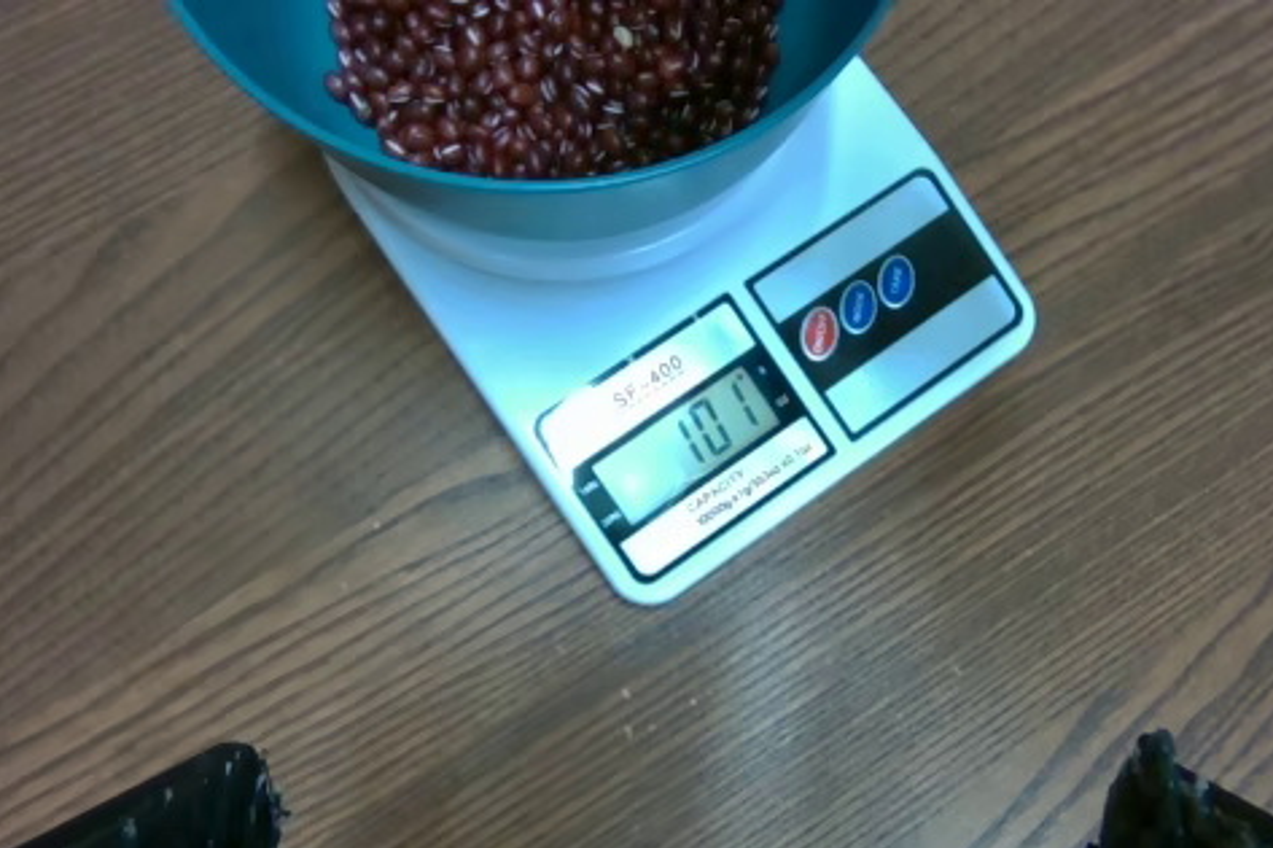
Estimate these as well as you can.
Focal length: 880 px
For my lab report, what is the width of the display near x=679, y=453?

0.020 m.

